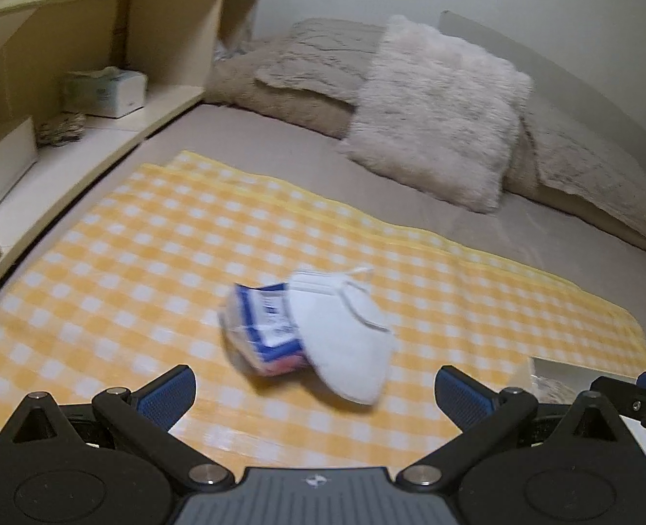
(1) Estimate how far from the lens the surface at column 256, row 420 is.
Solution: The surface at column 256, row 420 sits about 10.6 in away.
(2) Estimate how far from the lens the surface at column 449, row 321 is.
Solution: The surface at column 449, row 321 sits about 17.4 in away.
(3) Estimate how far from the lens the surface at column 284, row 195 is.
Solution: The surface at column 284, row 195 sits about 21.5 in away.
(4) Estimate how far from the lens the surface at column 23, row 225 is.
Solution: The surface at column 23, row 225 sits about 12.2 in away.
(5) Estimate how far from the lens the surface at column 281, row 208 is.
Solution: The surface at column 281, row 208 sits about 20.4 in away.
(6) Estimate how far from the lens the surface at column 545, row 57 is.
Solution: The surface at column 545, row 57 sits about 36.1 in away.
